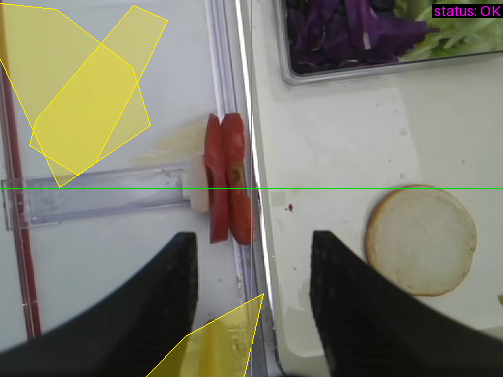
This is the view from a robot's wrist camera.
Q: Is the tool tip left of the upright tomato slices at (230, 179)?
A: No
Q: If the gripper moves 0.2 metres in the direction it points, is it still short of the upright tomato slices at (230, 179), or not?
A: No
